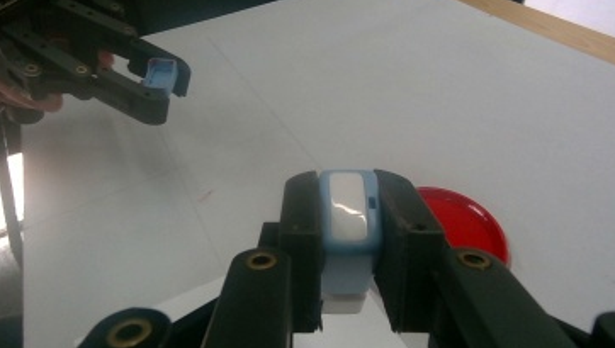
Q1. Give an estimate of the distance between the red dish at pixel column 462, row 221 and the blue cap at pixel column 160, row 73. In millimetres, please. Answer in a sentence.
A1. The actual distance between the red dish at pixel column 462, row 221 and the blue cap at pixel column 160, row 73 is close to 200 millimetres.

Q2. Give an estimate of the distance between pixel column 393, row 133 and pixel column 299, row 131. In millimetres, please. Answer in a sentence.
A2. The actual distance between pixel column 393, row 133 and pixel column 299, row 131 is close to 75 millimetres.

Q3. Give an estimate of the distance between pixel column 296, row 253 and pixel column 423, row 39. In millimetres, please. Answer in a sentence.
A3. The actual distance between pixel column 296, row 253 and pixel column 423, row 39 is close to 386 millimetres.

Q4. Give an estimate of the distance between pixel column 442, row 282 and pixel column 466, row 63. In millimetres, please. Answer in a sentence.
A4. The actual distance between pixel column 442, row 282 and pixel column 466, row 63 is close to 346 millimetres.

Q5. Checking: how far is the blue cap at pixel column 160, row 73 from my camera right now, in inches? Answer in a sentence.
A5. The blue cap at pixel column 160, row 73 appears at a camera distance of 8.8 inches.

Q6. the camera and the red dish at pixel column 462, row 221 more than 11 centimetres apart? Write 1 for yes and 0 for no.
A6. 1

